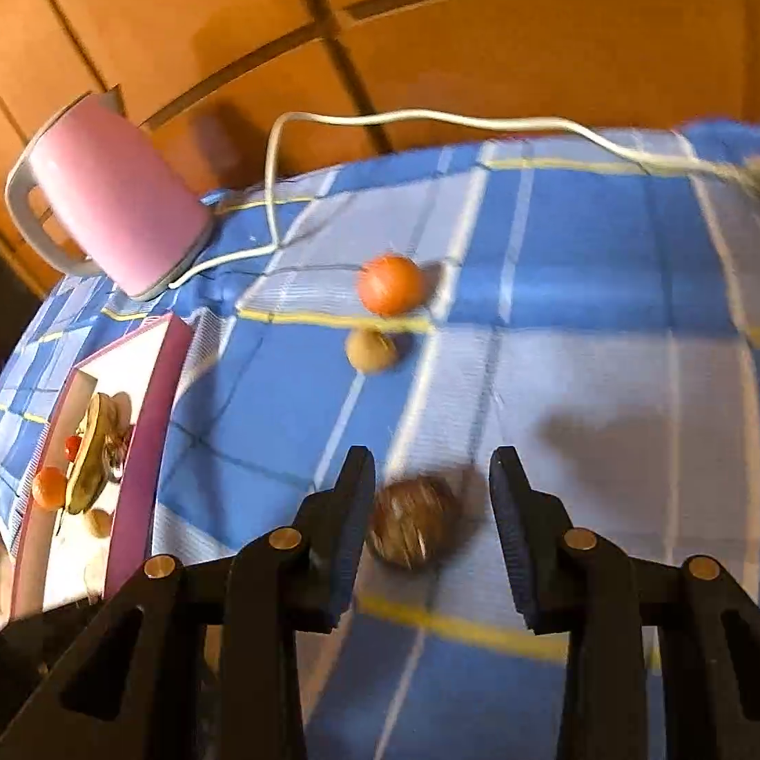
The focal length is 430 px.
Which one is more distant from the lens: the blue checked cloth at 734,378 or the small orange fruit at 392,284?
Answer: small orange fruit
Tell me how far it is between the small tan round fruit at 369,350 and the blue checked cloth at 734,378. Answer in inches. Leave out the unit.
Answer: 7.5
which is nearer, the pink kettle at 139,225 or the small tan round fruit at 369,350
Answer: small tan round fruit
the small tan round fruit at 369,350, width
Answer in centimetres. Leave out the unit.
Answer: 2.7
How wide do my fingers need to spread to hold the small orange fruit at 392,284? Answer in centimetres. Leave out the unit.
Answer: 4.0
